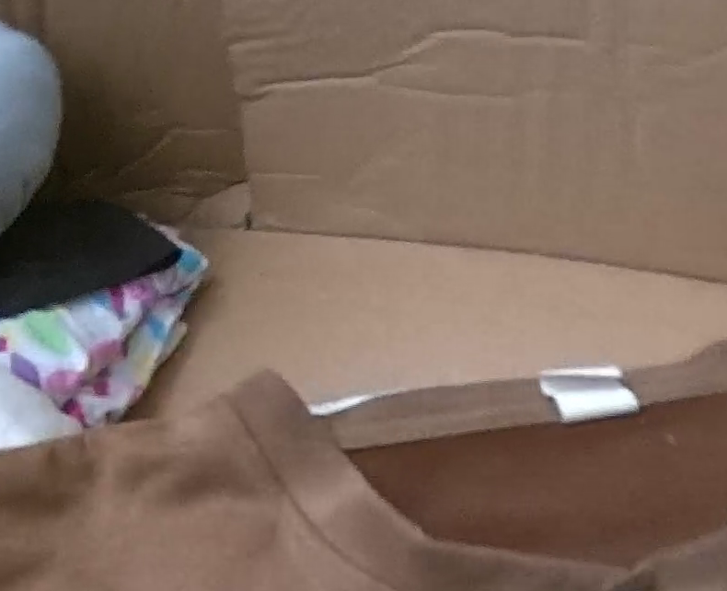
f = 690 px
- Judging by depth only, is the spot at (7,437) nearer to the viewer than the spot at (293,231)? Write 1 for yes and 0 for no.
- 1
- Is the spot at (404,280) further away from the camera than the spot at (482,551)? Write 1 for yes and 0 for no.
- 1
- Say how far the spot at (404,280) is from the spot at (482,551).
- 19.7 centimeters
